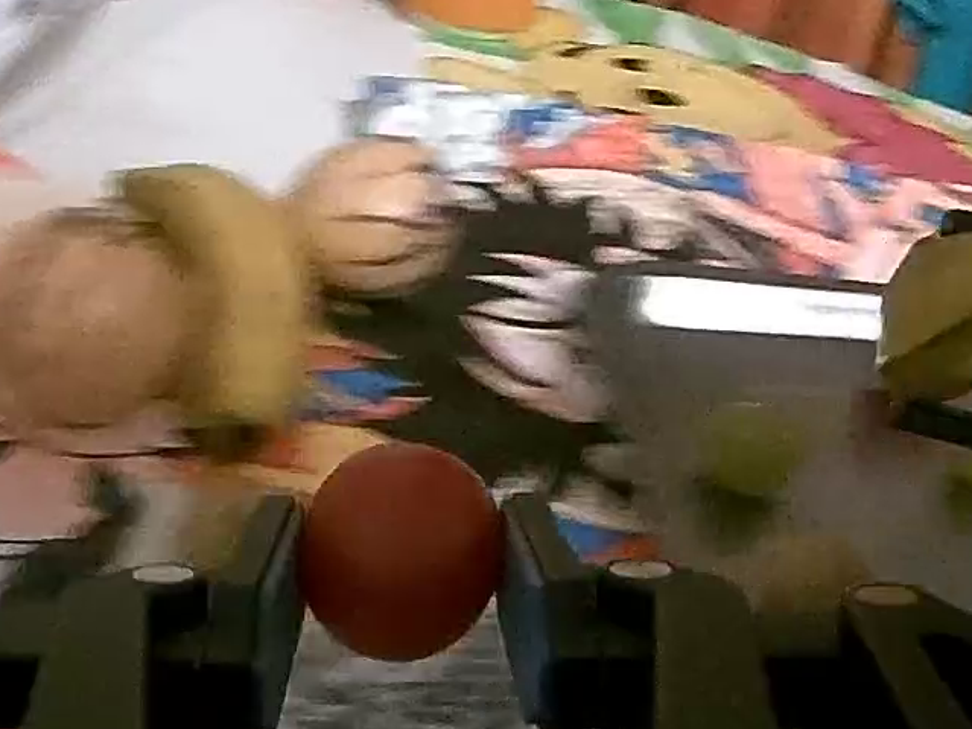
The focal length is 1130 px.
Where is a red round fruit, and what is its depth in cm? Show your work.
Pixel: (400, 560)
Opposite edges: (380, 659), (422, 446)
Size in the image = sqrt((422 - 380)^2 + (659 - 446)^2) = 217 px
True size: about 2.8 cm
Distance from the camera = focal length * true size / size in the image = 1130 * 2.8 / 217 = 14.6 cm
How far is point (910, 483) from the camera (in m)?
0.309
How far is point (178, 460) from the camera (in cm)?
26.9
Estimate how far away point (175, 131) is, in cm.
43.7
